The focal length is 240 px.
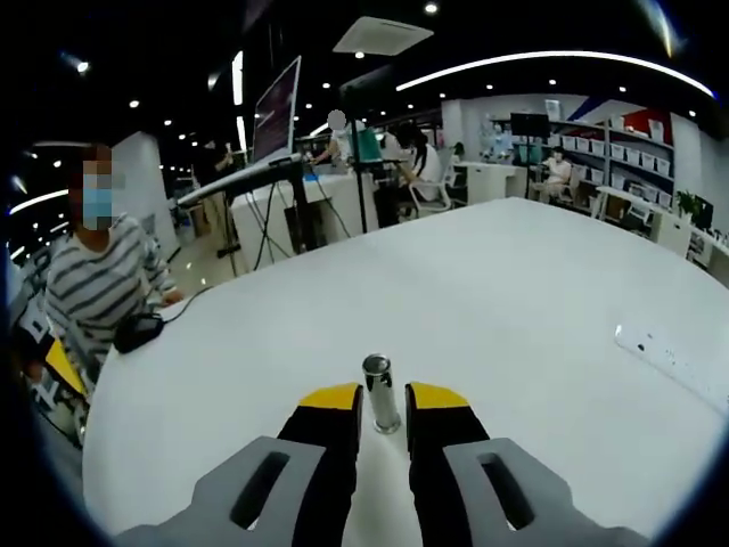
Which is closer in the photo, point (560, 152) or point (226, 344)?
point (226, 344)

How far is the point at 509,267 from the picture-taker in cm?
30.3

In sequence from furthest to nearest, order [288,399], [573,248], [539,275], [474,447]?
[573,248], [539,275], [288,399], [474,447]

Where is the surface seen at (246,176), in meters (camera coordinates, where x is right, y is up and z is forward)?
(-0.240, 0.186, 0.368)

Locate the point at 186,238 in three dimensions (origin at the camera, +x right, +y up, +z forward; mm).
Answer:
(-4080, 829, 3919)

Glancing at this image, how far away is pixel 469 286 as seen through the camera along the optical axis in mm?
271

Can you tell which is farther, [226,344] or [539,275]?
[539,275]

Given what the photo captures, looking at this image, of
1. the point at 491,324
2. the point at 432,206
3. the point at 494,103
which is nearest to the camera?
the point at 491,324

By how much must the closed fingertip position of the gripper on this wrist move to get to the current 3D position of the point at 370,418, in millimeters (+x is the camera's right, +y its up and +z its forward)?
(-8, -33, 16)

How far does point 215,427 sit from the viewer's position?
127 millimetres

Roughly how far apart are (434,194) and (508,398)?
2.025 metres

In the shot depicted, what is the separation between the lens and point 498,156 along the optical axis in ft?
11.430

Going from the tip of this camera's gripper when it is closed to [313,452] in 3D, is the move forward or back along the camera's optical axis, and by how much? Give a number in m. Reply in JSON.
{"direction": "back", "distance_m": 0.070}

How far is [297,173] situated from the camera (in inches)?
22.88

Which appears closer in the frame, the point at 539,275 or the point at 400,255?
the point at 539,275

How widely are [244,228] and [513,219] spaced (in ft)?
5.758

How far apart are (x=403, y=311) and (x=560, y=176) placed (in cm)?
419.6

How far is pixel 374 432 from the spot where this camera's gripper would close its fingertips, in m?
0.039

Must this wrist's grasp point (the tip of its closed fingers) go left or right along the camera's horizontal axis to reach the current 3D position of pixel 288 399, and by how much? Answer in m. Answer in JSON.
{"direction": "left", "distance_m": 0.071}

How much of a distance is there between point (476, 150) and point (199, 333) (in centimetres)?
589.5

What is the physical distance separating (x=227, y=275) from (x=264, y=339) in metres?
2.474

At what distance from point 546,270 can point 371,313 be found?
253mm

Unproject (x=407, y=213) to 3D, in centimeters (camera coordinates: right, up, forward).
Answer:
(27.0, 57.2, 210.0)

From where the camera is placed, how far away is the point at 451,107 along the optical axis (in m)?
4.471

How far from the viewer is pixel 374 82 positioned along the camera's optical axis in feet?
4.307

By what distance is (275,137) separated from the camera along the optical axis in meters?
0.454

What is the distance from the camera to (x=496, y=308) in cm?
23.0
